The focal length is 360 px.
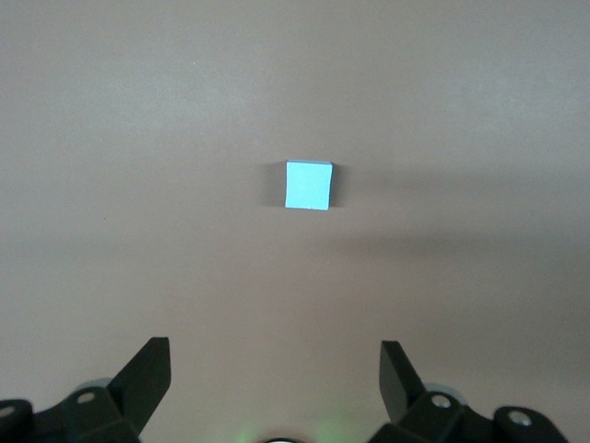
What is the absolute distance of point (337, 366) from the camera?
0.605 metres

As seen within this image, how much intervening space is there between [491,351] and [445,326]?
93mm

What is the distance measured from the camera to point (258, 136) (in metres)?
0.519

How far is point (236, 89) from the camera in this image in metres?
0.504

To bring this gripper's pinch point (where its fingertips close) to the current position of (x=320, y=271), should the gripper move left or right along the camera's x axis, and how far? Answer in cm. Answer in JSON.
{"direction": "right", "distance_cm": 4.6}

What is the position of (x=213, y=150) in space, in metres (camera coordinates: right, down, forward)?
(-0.124, -0.110, 0.526)

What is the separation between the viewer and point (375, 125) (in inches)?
20.10

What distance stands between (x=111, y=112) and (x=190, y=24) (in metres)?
0.169

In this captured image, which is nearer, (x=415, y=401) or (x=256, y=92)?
(x=415, y=401)

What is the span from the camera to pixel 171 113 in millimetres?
514

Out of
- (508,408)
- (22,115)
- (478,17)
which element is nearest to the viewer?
(508,408)

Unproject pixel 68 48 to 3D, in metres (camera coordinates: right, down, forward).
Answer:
(-0.322, -0.248, 0.497)

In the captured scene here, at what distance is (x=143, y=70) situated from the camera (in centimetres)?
50.1

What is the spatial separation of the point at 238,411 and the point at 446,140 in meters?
0.567

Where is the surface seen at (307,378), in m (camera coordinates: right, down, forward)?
(0.016, 0.263, 0.612)

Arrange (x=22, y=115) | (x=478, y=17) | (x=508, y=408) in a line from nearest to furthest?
(x=508, y=408) < (x=478, y=17) < (x=22, y=115)

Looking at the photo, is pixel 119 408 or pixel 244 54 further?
pixel 244 54

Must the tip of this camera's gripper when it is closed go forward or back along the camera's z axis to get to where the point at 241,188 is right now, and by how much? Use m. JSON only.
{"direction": "forward", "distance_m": 0.374}

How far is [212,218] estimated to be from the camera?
1.805ft

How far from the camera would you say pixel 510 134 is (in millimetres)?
507

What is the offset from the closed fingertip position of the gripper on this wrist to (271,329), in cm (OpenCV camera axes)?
(-3.3, 10.9, 42.7)

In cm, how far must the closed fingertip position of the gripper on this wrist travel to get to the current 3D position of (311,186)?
33.0

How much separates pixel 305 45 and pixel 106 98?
0.295 m

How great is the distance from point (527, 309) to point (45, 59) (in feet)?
2.684

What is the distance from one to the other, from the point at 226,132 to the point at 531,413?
491 mm

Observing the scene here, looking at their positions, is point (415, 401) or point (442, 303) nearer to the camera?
point (415, 401)

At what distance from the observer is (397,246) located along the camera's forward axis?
1.810ft
